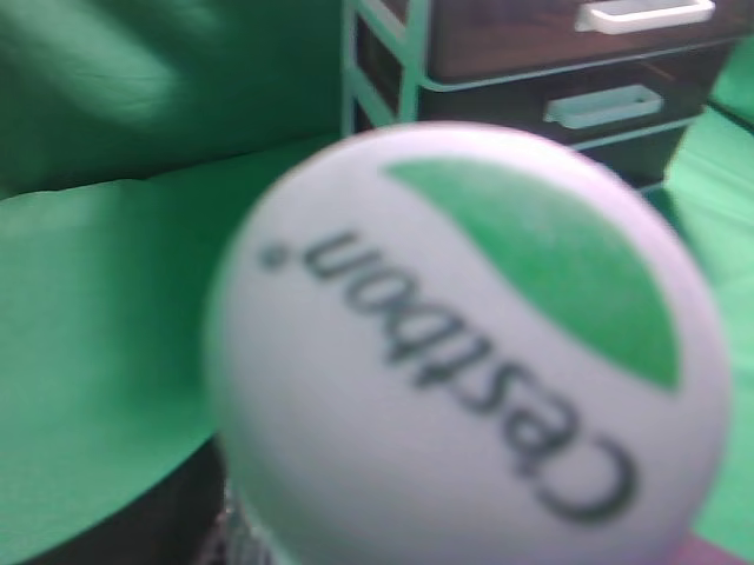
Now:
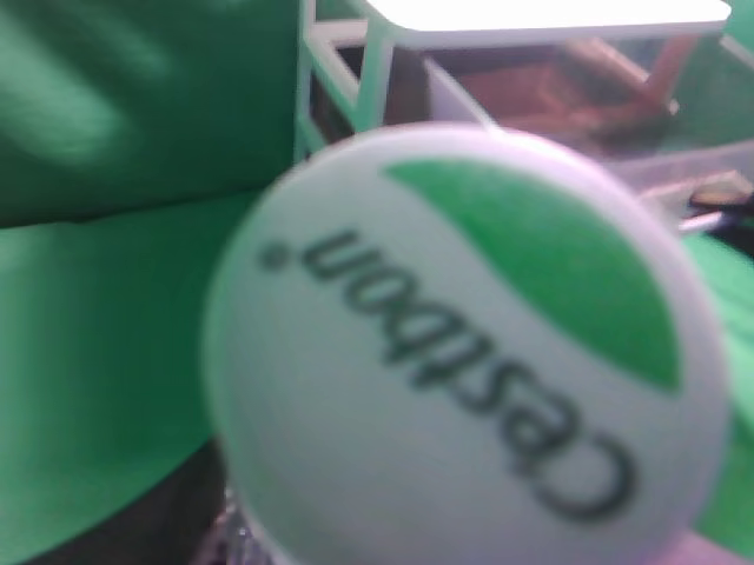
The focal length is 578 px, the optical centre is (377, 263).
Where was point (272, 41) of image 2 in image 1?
out of view
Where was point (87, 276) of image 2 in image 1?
[153, 230]
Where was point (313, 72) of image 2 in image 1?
[360, 15]
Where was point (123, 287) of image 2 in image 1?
[186, 240]
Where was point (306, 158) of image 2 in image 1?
[355, 106]
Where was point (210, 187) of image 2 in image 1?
[262, 141]
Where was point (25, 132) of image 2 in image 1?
[86, 92]
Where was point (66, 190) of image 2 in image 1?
[127, 148]
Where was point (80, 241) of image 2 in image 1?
[144, 198]
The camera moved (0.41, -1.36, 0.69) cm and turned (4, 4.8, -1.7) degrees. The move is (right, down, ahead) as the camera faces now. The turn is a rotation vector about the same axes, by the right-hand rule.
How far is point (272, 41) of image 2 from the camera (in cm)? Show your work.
In image 1: out of view, so can't triangulate
Depth: about 62.3 cm
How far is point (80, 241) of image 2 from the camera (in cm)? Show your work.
In image 1: (144, 198)
Lens distortion: small
With the camera's turn undone = (144, 198) rotated by (-4, -4.8, 1.7) degrees = (89, 229)
Shift in y = 229 - 241 = -12 px
Pixels from centre = 229 - 263 = -34 px
Depth = (focal length * move down - pixels from centre * move ahead) / shift = (578 * (-1.36) - (-34) * 0.69) / (-12) = (-786.08 - (-23.46)) / (-12) = -762.62 / (-12) = 63.6 cm
